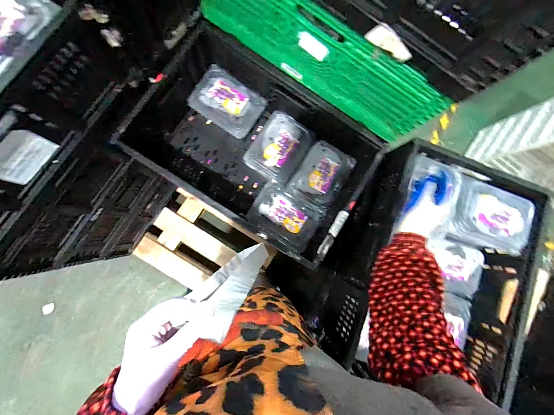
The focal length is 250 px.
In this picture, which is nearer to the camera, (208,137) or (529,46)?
(529,46)

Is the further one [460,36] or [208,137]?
[208,137]

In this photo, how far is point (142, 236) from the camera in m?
1.241

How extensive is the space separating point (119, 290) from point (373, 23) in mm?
1618

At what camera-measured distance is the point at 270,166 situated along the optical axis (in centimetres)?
77.3

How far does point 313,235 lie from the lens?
77.6 centimetres

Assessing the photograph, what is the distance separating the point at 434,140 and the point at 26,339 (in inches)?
107.52

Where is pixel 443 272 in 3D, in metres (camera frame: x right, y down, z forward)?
(0.492, 0.193, 0.731)

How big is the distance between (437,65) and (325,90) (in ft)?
0.860

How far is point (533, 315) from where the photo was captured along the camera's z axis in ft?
5.030

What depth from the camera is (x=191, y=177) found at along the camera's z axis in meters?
0.820

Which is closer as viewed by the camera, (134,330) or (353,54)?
(134,330)

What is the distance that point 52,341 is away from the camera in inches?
54.96

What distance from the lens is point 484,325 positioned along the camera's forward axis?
685 mm

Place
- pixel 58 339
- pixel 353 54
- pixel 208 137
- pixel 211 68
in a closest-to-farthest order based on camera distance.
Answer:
pixel 353 54 → pixel 211 68 → pixel 208 137 → pixel 58 339

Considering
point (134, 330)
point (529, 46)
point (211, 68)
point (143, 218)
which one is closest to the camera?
point (134, 330)

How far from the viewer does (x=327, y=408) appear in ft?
0.651

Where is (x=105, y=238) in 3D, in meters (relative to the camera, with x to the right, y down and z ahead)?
(-0.648, 0.117, 0.932)

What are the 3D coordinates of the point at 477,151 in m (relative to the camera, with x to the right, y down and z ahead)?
(1.265, -0.353, 1.560)

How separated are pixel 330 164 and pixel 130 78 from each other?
0.576 meters

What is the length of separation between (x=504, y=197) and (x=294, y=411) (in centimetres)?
75.4

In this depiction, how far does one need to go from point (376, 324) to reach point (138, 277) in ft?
4.406

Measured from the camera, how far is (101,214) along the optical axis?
81.7cm
